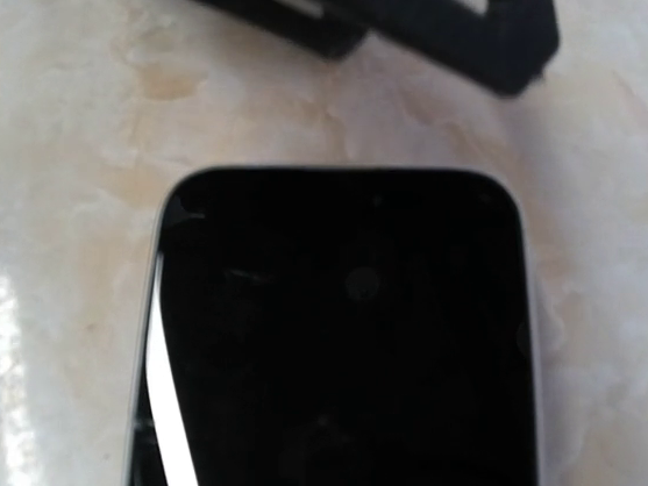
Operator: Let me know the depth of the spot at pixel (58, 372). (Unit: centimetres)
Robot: about 13.8 centimetres
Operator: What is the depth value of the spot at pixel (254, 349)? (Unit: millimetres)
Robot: about 100 millimetres
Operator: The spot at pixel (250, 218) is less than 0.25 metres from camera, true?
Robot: yes
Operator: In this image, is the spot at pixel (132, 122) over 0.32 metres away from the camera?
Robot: no
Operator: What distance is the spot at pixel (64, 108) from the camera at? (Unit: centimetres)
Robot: about 16.9 centimetres
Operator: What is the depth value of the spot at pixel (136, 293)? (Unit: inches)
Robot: about 5.9 inches
